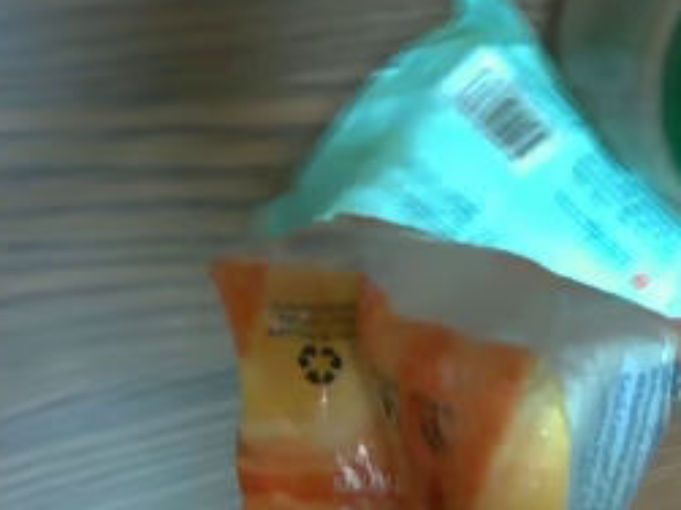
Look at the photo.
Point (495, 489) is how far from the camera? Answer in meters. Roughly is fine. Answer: Approx. 0.07 meters.
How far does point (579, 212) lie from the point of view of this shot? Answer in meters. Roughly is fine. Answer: Approx. 0.22 meters.
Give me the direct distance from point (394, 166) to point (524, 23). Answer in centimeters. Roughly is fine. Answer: Approx. 5 centimeters.
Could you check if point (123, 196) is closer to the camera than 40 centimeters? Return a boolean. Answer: True
